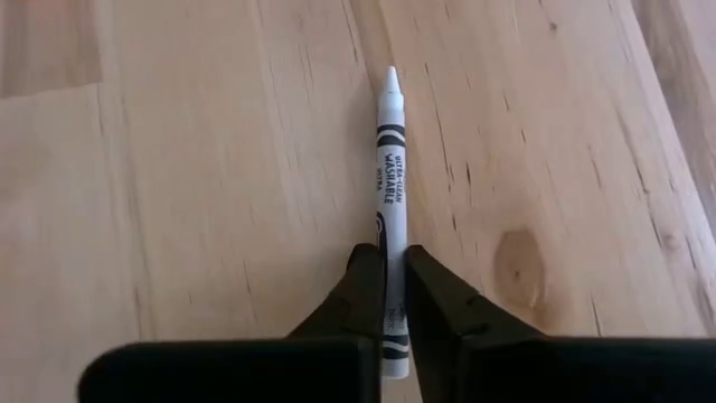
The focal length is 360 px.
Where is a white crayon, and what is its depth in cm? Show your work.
Position in the image: (389, 157)
Edges: (388, 67), (395, 378)
Apparent size = sqrt((395 - 388)**2 + (378 - 67)**2) = 311 px
Actual size ~ 8.4 cm
Depth = focal length * actual size / apparent size = 360 * 8.4 / 311 = 9.7 cm
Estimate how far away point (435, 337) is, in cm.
7.2
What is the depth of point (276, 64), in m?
0.103
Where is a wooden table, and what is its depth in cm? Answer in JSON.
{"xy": [201, 168], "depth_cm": 9.9}
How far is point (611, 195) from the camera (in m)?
0.106
